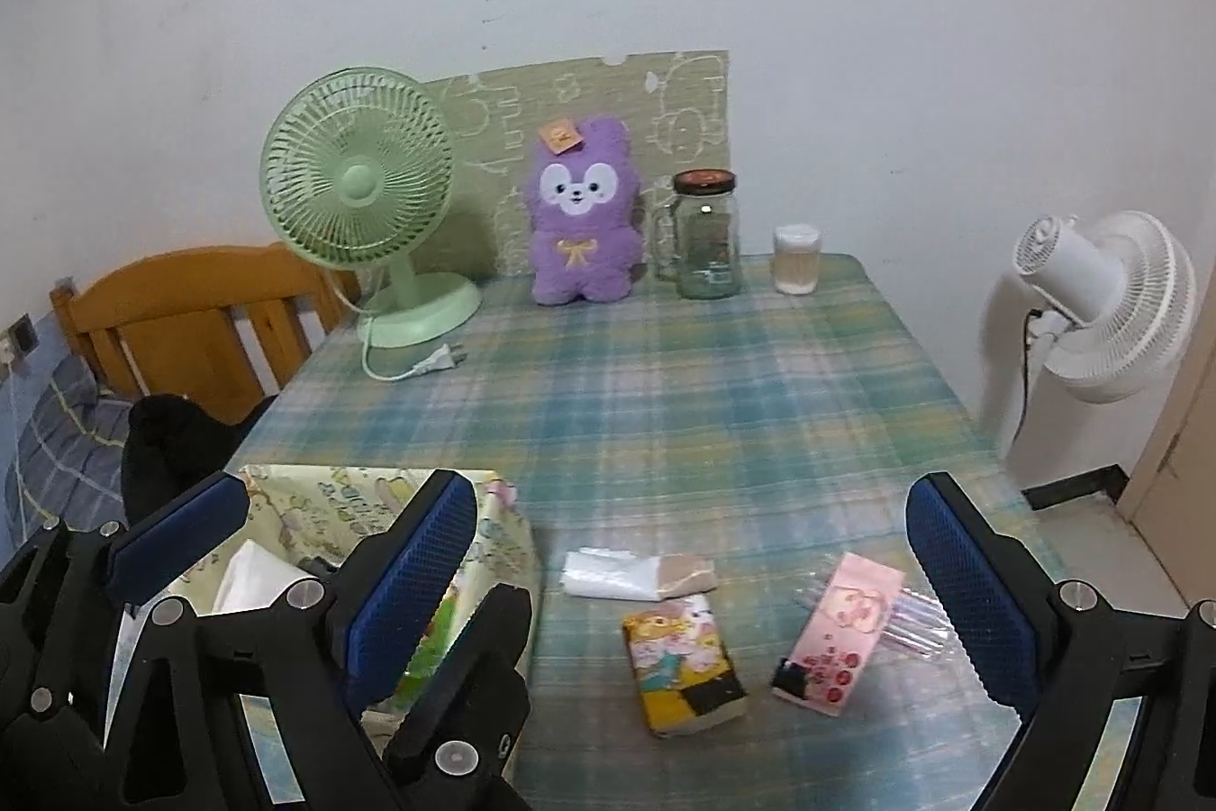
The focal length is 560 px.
Suppose a tracker confused the two and placed the purple plush toy at the white fan seen at (1117, 277)'s location. In the image, is its error toward the left or right?
right
Which way should the green desk fan seen at (357, 168) slide to get farther from the centre of the photo, right or left?
left
Which way do you tap the green desk fan seen at (357, 168), right or left in this view, to open the gap between it and the purple plush toy?
left
